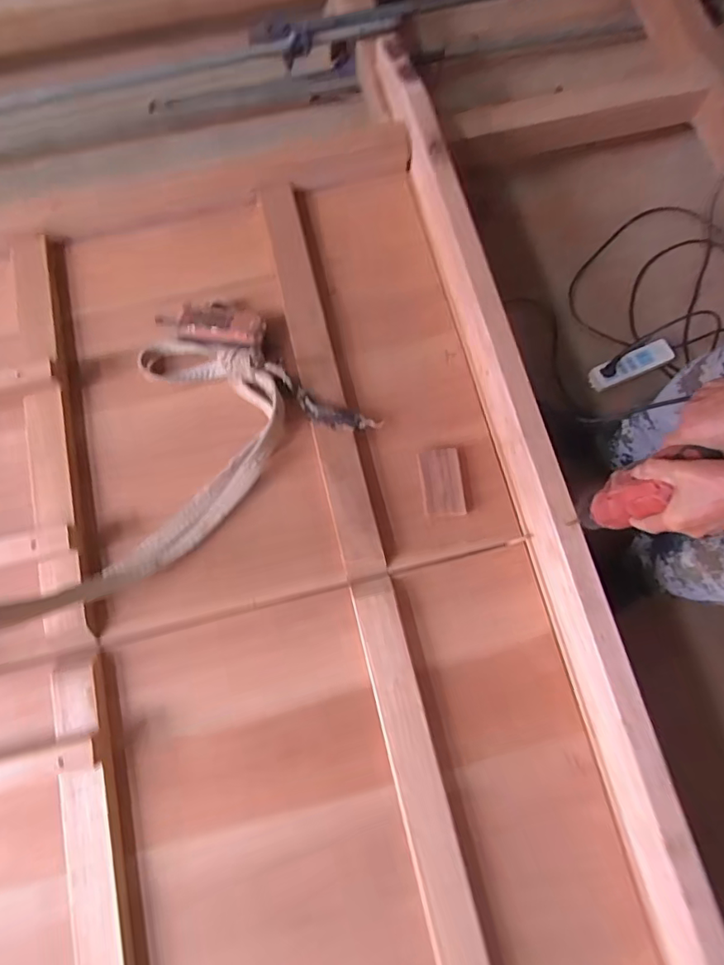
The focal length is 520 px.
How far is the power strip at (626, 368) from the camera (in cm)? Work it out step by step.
Edges: (589, 383), (671, 347)
Actual size ≈ 20.4 cm
Size in the image = √((671 - 589)² + (383 - 347)²) = 90 px
Distance = focal length × actual size / size in the image = 520 × 20.4 / 90 = 117.9 cm
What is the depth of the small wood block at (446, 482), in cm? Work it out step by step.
Edges: (437, 448), (447, 516)
Actual size ≈ 12.7 cm
Size in the image = √((447 - 437)² + (516 - 448)²) = 69 px
Distance = focal length × actual size / size in the image = 520 × 12.7 / 69 = 95.7 cm
